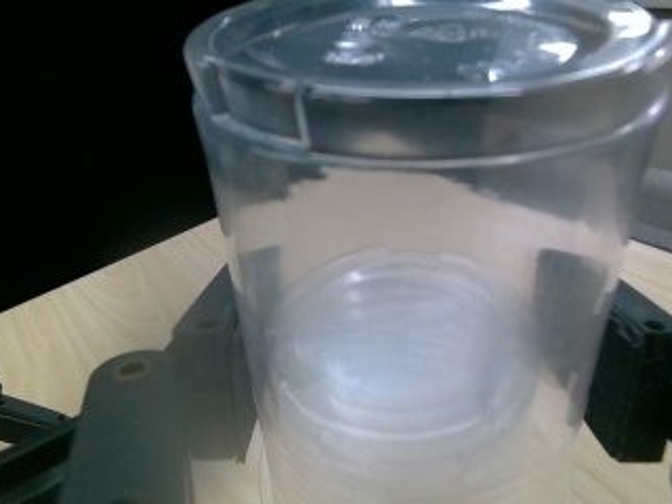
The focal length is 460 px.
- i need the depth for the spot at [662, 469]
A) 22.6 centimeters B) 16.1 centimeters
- A
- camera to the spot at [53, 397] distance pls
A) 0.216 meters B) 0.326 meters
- B
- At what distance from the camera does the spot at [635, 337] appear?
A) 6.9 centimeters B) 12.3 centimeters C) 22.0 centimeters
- A
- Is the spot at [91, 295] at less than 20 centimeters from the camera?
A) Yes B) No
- B
